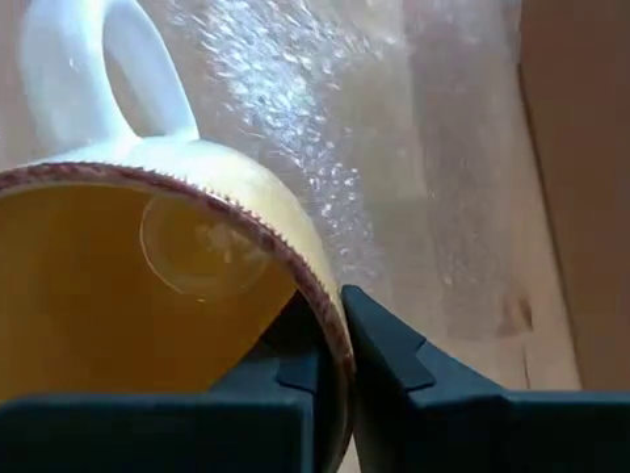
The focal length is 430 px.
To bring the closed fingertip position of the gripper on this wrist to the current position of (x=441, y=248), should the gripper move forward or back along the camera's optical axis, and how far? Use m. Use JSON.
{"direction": "forward", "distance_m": 0.089}

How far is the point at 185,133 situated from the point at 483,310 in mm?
156

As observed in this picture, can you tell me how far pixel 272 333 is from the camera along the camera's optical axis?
0.076 metres

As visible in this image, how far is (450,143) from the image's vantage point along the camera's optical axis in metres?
0.198

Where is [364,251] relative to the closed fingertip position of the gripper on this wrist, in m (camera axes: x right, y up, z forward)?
(0.015, 0.012, 0.081)

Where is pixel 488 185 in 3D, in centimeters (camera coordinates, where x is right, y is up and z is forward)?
(8.2, 2.4, 20.3)

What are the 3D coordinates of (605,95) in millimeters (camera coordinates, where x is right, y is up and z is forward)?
(114, 56, 171)

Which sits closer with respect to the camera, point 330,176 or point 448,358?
point 448,358

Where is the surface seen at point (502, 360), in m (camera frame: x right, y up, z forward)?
(0.089, -0.059, 0.205)

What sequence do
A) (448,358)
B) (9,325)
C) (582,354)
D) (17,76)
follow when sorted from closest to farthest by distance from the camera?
(448,358) → (9,325) → (17,76) → (582,354)

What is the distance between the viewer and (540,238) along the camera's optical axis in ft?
0.684

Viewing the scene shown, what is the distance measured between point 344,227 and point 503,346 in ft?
0.316

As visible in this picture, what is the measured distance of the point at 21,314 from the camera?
10.2 cm

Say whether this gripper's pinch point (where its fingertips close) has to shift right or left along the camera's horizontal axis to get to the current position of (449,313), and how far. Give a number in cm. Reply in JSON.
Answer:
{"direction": "right", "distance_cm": 5.6}

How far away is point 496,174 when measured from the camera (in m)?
0.203

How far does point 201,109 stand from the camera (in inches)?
6.91

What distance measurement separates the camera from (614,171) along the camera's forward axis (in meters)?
0.174

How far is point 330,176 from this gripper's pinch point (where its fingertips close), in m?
0.090

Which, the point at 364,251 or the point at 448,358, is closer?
the point at 448,358

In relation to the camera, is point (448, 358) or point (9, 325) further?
point (9, 325)

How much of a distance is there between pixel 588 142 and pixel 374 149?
89mm

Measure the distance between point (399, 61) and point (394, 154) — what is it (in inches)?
1.66

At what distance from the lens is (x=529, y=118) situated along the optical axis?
0.207 metres

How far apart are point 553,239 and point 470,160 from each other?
0.058 m

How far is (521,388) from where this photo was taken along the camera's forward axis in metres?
0.207

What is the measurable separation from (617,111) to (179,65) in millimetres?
174

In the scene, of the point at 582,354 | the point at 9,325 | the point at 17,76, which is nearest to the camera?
the point at 9,325
